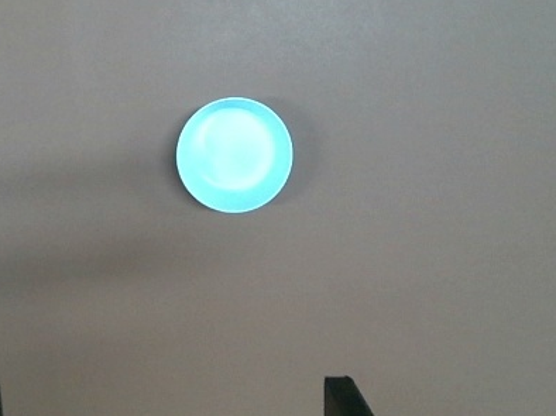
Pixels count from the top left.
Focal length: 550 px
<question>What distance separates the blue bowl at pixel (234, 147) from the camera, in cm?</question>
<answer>Around 60.3 centimetres.</answer>
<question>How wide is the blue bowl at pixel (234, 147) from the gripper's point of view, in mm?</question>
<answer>Around 123 millimetres.</answer>
